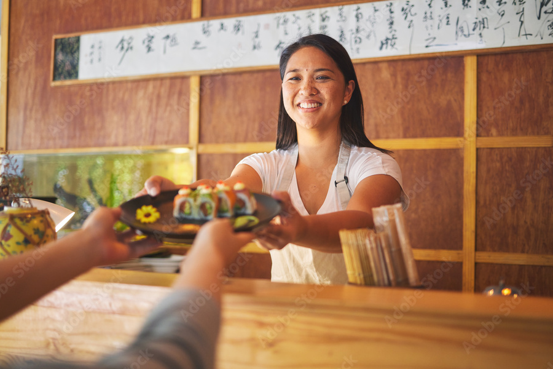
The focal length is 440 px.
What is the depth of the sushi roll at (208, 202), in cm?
103.5
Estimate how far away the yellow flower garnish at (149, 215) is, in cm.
105.2
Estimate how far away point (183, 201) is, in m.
1.065
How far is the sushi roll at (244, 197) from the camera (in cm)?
103.5
